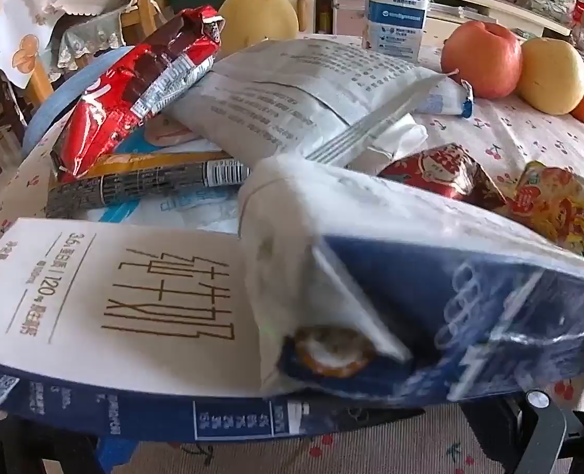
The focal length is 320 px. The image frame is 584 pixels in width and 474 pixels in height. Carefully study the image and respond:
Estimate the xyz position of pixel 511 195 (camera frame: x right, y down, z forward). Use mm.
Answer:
(129, -26, 156)

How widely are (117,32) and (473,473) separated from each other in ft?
4.780

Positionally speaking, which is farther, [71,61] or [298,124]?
[71,61]

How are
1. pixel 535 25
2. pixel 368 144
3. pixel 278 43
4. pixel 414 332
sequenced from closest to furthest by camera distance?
pixel 414 332 < pixel 368 144 < pixel 278 43 < pixel 535 25

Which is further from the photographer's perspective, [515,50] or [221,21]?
[515,50]

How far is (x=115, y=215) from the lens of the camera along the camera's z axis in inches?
4.71

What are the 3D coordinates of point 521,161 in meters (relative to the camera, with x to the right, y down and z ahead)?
(0.157, -0.053, 0.174)

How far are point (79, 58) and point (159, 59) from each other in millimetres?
1447

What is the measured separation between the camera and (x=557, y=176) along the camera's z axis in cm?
11.8

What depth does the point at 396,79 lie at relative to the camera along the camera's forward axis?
0.115 m

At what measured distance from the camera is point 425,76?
4.61 inches

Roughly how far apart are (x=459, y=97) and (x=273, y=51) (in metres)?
0.136

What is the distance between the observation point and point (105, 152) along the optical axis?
0.120m

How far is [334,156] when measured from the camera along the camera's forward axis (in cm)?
9.9

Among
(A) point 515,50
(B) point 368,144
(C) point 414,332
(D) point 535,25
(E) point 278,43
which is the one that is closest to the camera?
(C) point 414,332

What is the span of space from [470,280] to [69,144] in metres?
0.148

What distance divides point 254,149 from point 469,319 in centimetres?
8.4

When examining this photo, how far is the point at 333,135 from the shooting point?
0.102m

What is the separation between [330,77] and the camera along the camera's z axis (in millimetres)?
115

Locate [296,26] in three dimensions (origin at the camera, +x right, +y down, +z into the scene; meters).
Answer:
(0.002, -0.193, 0.248)

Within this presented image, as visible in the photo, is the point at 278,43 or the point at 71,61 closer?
the point at 278,43

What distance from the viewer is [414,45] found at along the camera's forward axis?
0.720ft

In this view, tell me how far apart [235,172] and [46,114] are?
294 mm
